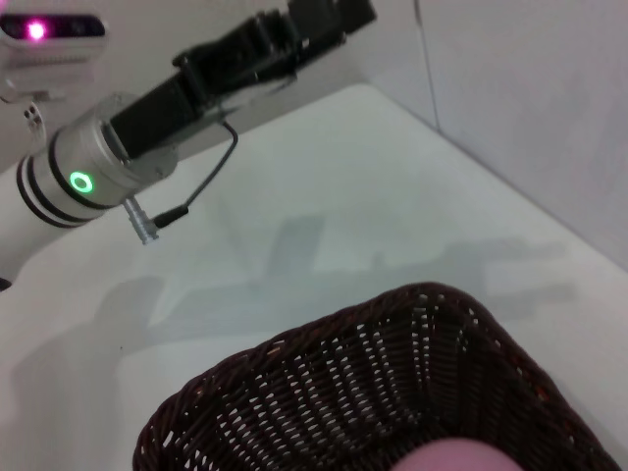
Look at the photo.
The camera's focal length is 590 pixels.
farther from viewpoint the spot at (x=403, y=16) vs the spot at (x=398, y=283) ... the spot at (x=403, y=16)
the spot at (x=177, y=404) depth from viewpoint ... 38.4 centimeters
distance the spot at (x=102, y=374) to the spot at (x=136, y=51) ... 41.9 centimeters
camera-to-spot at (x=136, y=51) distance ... 77.1 centimeters
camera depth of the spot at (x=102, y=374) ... 58.2 centimeters
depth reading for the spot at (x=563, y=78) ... 41.1 centimeters
